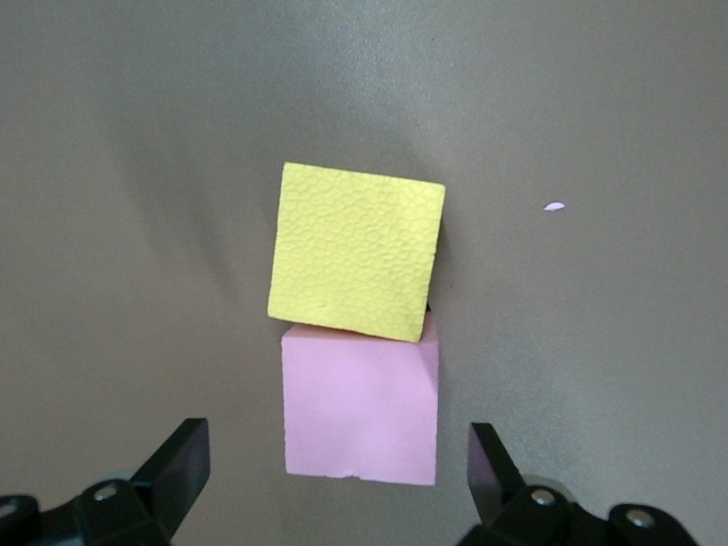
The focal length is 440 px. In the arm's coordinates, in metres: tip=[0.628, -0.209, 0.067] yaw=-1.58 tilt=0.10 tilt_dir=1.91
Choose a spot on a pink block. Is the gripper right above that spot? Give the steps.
Pink block: at (360, 393)
Going straight down, the gripper lands at: (345, 426)
Error right in the image: about 0.007 m
Error up in the image: about 0.015 m
Image right, in the arm's axes = (cos(yaw), sin(yaw)) = (cos(-1.58), sin(-1.58)) = (-0.009, -1.000)
Image up, in the arm's axes = (-sin(yaw), cos(yaw)) = (1.000, -0.009)
Move = error right * image right + error up * image up = 0.007 * (-0.009, -1.000) + 0.015 * (1.000, -0.009) = (0.015, -0.007) m
Goal = tip + move = (0.628, -0.209) + (0.015, -0.007) = (0.643, -0.216) m
Distance to move = sqrt(0.015^2 + (-0.007)^2) = 0.017 m
Lined up (within 0.02 m)? 0.017 < 0.02, so yes
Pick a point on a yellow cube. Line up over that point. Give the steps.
Yellow cube: at (357, 232)
Going straight down, the gripper lands at: (345, 426)
Error right in the image: about 0.007 m
Error up in the image: about 0.078 m
Image right, in the arm's axes = (cos(yaw), sin(yaw)) = (cos(-1.58), sin(-1.58)) = (-0.009, -1.000)
Image up, in the arm's axes = (-sin(yaw), cos(yaw)) = (1.000, -0.009)
Move = error right * image right + error up * image up = 0.007 * (-0.009, -1.000) + 0.078 * (1.000, -0.009) = (0.078, -0.008) m
Goal = tip + move = (0.628, -0.209) + (0.078, -0.008) = (0.706, -0.217) m
Distance to move = sqrt(0.078^2 + (-0.008)^2) = 0.078 m
Lined up before the move (within 0.02 m)? 0.078 >= 0.02, so no
